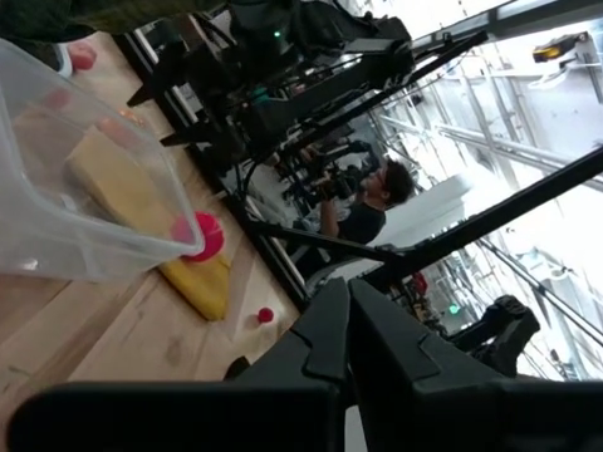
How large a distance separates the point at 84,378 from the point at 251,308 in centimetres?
33.9

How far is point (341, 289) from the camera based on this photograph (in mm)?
98

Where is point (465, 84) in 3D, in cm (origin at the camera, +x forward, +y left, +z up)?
(402.6, -164.7, 141.9)

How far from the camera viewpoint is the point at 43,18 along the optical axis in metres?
0.27

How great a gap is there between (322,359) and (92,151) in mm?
385

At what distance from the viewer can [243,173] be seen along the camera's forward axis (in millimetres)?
817

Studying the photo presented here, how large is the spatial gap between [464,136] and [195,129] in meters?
4.21

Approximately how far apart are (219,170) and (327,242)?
0.802 feet

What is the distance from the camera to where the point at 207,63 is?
474mm

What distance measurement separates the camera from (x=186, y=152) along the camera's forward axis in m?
0.71

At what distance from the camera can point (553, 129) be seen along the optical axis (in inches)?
124.72

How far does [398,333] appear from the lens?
0.240ft

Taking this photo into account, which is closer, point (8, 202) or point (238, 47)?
point (8, 202)

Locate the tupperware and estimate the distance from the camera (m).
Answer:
(27, 188), 0.198 m

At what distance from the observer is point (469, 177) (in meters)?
3.76

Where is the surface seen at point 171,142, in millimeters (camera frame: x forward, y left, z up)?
(551, 173, 112)

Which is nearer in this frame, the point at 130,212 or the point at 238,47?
the point at 130,212

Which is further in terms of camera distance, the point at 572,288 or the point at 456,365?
the point at 572,288
